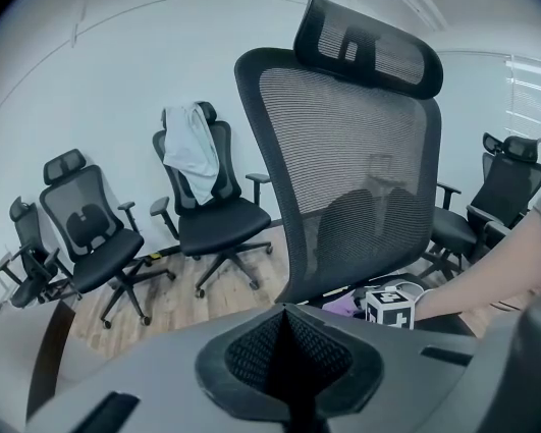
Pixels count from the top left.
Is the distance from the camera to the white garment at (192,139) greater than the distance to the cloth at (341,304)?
yes
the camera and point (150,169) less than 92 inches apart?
yes
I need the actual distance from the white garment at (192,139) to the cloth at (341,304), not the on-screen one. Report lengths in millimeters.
1086 millimeters
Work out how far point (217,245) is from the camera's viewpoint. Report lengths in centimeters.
72 centimeters
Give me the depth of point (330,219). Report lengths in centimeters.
27 centimeters
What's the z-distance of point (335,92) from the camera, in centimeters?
23 centimeters
